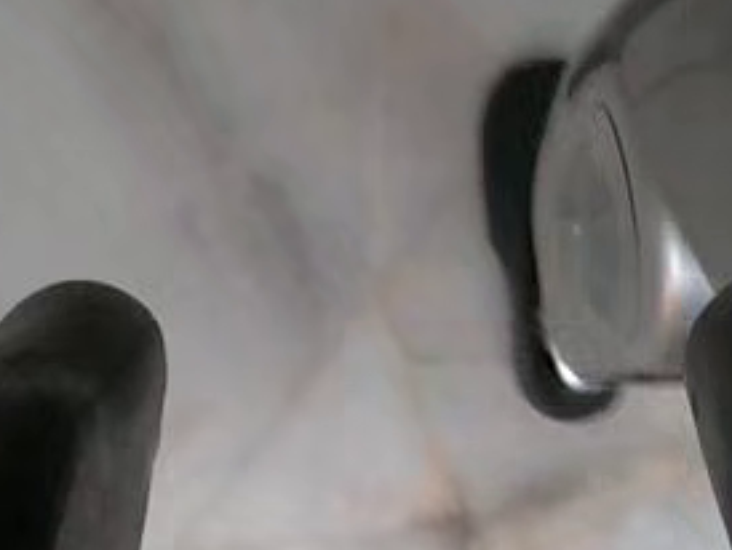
Pixel 370,431 is how far from the camera? Use cm. Roughly is fine.
60 centimeters.
Tell me how far into the scene pixel 185,81 sits, measured from the camera. Use cm. Roughly is fine.
57 centimeters.
I want to know how far pixel 626,68 is from the camera. Use cm. Roughly is fine.
24 centimeters.
camera to pixel 305,140 distance pls
Use cm. Roughly is fine.
58 centimeters.
From this vantage point, how far off is pixel 84,134? Use cm. Roughly is fine.
58 centimeters.
Which sits further from the lens, pixel 714,452 or pixel 319,396?
Pixel 319,396.
how far between pixel 305,140 and pixel 185,81
Use cm. Roughly is fine.
7 centimeters.
